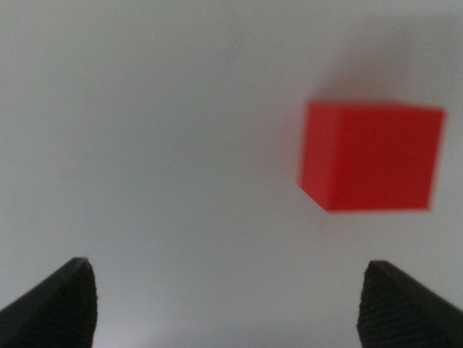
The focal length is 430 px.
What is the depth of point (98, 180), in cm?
23.7
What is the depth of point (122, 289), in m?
0.25
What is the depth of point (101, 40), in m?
0.22
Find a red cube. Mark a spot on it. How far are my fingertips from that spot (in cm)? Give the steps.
Where the fingertips would meet: pixel (226, 293), depth ≈ 11.9 cm
Red cube: pixel (372, 157), depth ≈ 19.6 cm
Forward = object depth − fingertip depth = 19.6 − 11.9 = 7.7 cm
Right of the fingertips ≈ 7.1 cm
Down from the fingertips ≈ -4.1 cm
Total distance = √(forward² + right² + down²) = √(7.7² + 7.1² + (-4.1)²) = 11.2 cm
